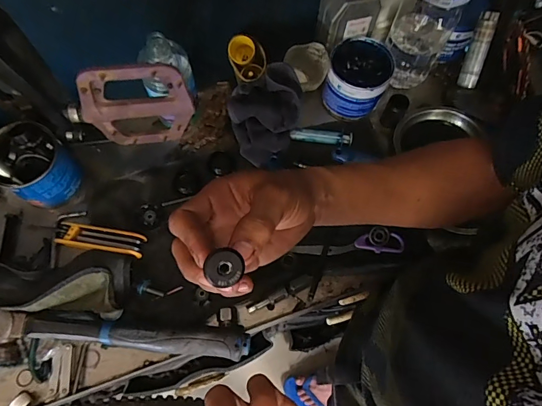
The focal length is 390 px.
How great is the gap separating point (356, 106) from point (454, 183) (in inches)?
11.19

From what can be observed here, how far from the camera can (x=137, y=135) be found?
397 mm

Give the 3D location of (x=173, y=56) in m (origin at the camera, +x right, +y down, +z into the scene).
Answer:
(-0.143, -0.214, 0.567)

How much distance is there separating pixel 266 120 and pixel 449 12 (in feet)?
0.976

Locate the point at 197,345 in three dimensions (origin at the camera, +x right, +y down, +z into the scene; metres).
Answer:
(-0.093, 0.180, 0.490)

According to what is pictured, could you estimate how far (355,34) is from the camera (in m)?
0.626

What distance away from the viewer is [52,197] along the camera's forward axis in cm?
58.2

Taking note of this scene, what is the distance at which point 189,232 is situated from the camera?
10.49 inches

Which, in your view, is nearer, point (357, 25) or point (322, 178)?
point (322, 178)

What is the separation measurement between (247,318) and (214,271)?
12.16 inches

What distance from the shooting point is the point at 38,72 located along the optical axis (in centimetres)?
30.0

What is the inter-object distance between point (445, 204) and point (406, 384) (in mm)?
178

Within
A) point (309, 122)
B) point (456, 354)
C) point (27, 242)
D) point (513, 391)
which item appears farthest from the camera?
point (309, 122)

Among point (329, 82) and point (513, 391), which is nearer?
point (513, 391)

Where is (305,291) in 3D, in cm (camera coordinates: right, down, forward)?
(4.9, 12.6, 55.2)

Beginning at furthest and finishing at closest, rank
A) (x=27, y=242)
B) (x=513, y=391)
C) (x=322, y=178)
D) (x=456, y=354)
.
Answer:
(x=27, y=242), (x=322, y=178), (x=456, y=354), (x=513, y=391)

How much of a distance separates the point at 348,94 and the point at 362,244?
0.236 meters

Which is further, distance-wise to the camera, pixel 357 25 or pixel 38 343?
pixel 357 25

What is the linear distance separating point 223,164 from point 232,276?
0.397 meters

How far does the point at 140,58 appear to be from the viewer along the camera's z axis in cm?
55.7

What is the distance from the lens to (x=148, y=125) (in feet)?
1.360

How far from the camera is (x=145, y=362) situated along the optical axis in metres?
0.524

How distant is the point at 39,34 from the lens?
534mm
